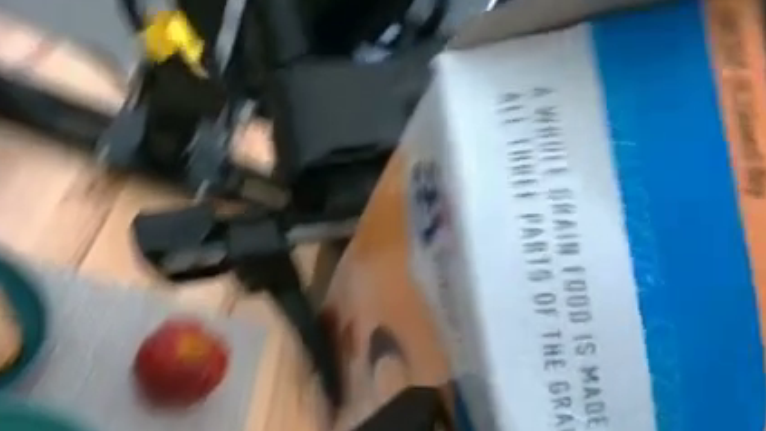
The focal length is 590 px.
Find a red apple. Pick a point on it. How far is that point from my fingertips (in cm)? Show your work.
Where the fingertips would meet: at (526, 399), depth ≈ 10.9 cm
Red apple: at (183, 354), depth ≈ 49.1 cm
Forward = object depth − fingertip depth = 49.1 − 10.9 = 38.2 cm
Right of the fingertips ≈ -25.0 cm
Down from the fingertips ≈ 2.8 cm
Distance = √(forward² + right² + down²) = √(38.2² + (-25.0)² + 2.8²) = 45.7 cm
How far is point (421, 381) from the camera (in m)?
0.117
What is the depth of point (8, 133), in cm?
63.2
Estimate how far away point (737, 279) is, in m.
0.075
